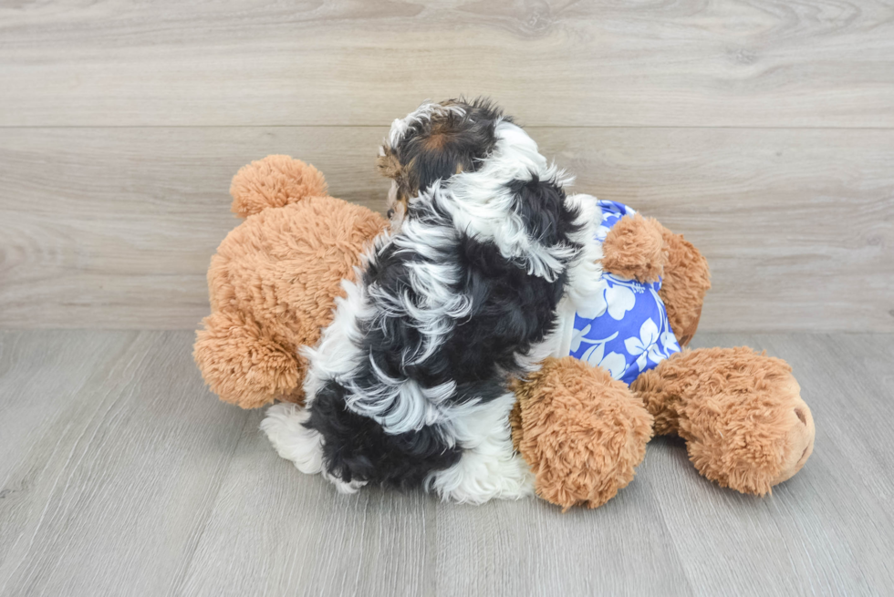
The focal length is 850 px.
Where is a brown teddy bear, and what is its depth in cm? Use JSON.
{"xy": [555, 397], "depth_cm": 57.1}
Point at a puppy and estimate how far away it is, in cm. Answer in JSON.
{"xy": [442, 313], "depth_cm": 52.7}
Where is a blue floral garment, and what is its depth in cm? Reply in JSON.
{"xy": [623, 319], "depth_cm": 61.6}
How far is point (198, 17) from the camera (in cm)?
68.3
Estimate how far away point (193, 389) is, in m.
0.717
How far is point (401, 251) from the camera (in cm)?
53.7
